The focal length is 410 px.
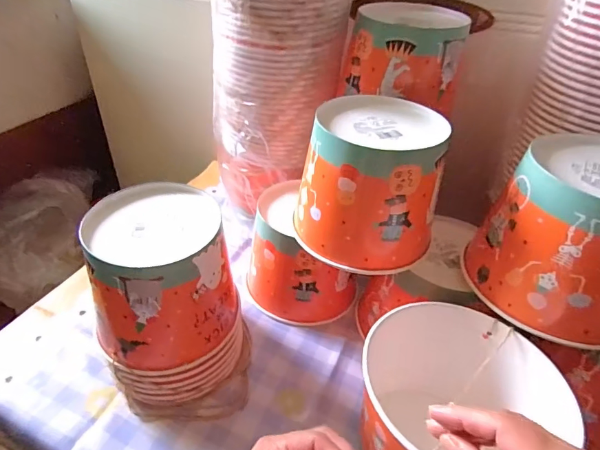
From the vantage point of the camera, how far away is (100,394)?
0.443 m

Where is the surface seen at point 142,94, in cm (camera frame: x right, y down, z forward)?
(-44.6, -36.7, 111.2)

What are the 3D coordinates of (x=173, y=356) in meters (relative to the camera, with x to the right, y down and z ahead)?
(-0.126, 0.131, 0.395)

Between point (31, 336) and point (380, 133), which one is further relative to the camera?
point (31, 336)

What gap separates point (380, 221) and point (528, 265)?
13.1cm

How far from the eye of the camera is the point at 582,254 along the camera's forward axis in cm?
34.2

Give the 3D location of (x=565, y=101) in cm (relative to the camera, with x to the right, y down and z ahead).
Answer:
(27.4, -12.8, 44.3)

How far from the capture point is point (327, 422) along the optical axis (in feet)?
1.431

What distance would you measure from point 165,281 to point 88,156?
82.0cm

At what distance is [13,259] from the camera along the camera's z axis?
2.566 ft

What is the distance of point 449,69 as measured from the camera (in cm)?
48.8

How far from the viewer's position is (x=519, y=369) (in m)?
0.381

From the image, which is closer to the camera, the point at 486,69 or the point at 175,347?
the point at 175,347

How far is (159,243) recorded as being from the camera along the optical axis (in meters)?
0.371

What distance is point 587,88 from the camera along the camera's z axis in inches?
16.68

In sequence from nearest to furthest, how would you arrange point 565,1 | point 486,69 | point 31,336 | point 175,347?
point 175,347 < point 565,1 < point 31,336 < point 486,69

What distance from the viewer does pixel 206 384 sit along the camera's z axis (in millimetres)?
450

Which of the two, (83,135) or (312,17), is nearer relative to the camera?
(312,17)

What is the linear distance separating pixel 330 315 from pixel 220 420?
193 millimetres

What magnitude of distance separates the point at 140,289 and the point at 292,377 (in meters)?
0.221

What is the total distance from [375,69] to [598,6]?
209 millimetres

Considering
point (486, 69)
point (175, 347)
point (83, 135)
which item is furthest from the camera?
point (83, 135)

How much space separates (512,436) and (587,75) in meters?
0.360
